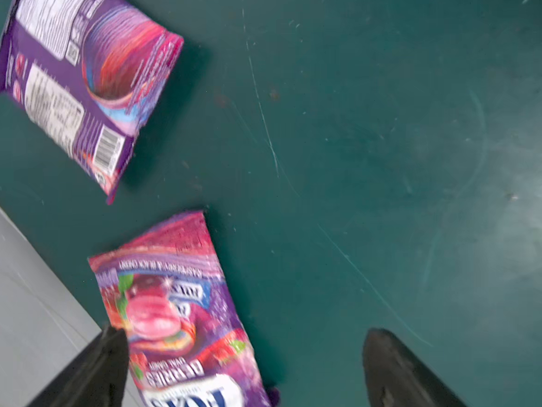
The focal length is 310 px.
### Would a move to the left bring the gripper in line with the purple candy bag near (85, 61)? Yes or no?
yes

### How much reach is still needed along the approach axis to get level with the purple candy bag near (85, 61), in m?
0.169 metres

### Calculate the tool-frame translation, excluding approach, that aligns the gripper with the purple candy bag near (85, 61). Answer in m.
0.114 metres to the left, 0.052 metres up

